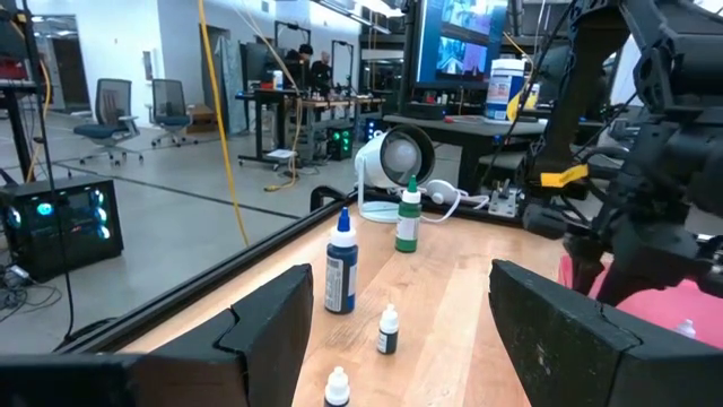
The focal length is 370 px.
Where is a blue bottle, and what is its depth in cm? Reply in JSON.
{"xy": [338, 268], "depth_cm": 38.4}
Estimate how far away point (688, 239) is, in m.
0.276
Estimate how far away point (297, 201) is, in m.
2.860
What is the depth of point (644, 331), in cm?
6.2
